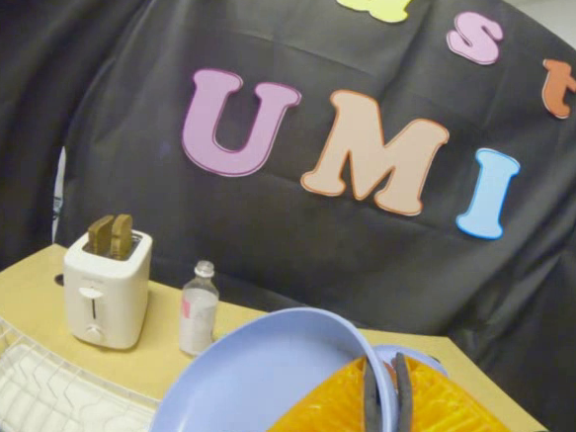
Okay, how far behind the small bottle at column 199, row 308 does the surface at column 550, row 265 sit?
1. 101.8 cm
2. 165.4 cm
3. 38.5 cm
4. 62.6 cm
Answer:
3
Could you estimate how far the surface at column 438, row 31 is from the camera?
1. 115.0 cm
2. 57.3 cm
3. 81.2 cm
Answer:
3
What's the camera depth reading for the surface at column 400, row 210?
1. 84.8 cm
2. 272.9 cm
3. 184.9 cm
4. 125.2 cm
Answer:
1
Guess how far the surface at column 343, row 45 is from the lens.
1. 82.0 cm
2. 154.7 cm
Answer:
1
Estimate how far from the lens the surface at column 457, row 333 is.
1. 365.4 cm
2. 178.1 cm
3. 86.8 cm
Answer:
3
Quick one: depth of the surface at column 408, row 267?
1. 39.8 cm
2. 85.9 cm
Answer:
2
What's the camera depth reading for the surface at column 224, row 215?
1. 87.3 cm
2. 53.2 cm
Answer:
1
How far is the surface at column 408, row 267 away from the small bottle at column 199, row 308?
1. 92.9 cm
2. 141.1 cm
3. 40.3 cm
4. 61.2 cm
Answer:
4
